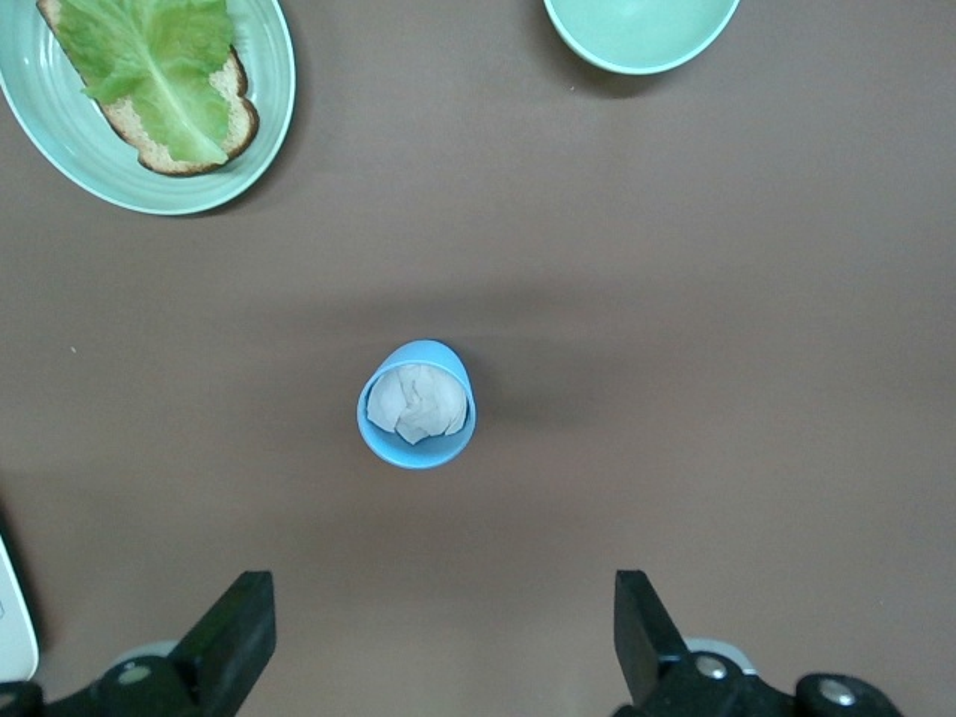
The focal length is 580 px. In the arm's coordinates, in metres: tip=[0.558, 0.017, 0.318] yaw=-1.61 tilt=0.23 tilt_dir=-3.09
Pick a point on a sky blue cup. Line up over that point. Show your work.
Sky blue cup: pixel (433, 451)
Where the gripper would land: (460, 317)
Error right in the image ≈ -0.021 m
Error up in the image ≈ -0.079 m
Image right, in the arm's axes = (cos(yaw), sin(yaw)) = (cos(-1.61), sin(-1.61)) = (-0.039, -0.999)
Image up, in the arm's axes = (-sin(yaw), cos(yaw)) = (0.999, -0.039)
Move = error right × image right + error up × image up = -0.021 × (-0.039, -0.999) + (-0.079) × (0.999, -0.039) = (-0.078, 0.024) m
Target = tip + move = (0.558, 0.017) + (-0.078, 0.024) = (0.480, 0.041) m
Distance to move = √((-0.078)² + 0.024²) = 0.082 m
Lined up to begin with (within 0.02 m)? 0.082 ≥ 0.02, so no
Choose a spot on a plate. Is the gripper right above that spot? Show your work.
Plate: pixel (64, 123)
Where the gripper would land: (460, 317)
Error right in the image ≈ -0.279 m
Error up in the image ≈ 0.152 m
Image right, in the arm's axes = (cos(yaw), sin(yaw)) = (cos(-1.61), sin(-1.61)) = (-0.039, -0.999)
Image up, in the arm's axes = (-sin(yaw), cos(yaw)) = (0.999, -0.039)
Move = error right × image right + error up × image up = -0.279 × (-0.039, -0.999) + 0.152 × (0.999, -0.039) = (0.163, 0.273) m
Target = tip + move = (0.558, 0.017) + (0.163, 0.273) = (0.721, 0.290) m
Distance to move = √(0.163² + 0.273²) = 0.318 m
Lined up (within 0.02 m)? 0.318 ≥ 0.02, so no
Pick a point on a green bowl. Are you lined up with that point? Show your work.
Green bowl: pixel (622, 36)
Where the gripper would land: (460, 317)
Error right in the image ≈ 0.118 m
Error up in the image ≈ 0.203 m
Image right, in the arm's axes = (cos(yaw), sin(yaw)) = (cos(-1.61), sin(-1.61)) = (-0.039, -0.999)
Image up, in the arm's axes = (-sin(yaw), cos(yaw)) = (0.999, -0.039)
Move = error right × image right + error up × image up = 0.118 × (-0.039, -0.999) + 0.203 × (0.999, -0.039) = (0.198, -0.126) m
Target = tip + move = (0.558, 0.017) + (0.198, -0.126) = (0.756, -0.109) m
Distance to move = √(0.198² + (-0.126)²) = 0.235 m
Lined up (within 0.02 m)? 0.235 ≥ 0.02, so no
